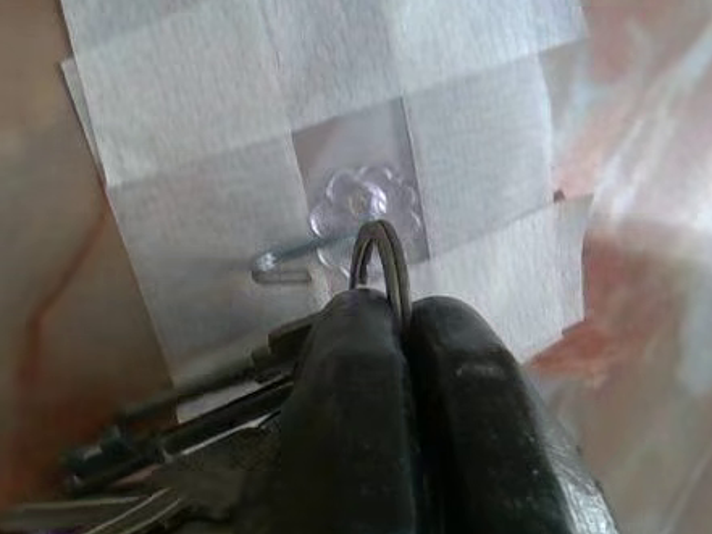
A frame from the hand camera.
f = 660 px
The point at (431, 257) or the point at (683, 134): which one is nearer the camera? The point at (431, 257).
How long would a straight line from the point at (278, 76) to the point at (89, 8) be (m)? 0.031 m.
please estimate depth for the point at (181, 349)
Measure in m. 0.111 m.
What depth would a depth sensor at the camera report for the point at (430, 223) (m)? 0.130 m.
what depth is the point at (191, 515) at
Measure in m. 0.103 m.
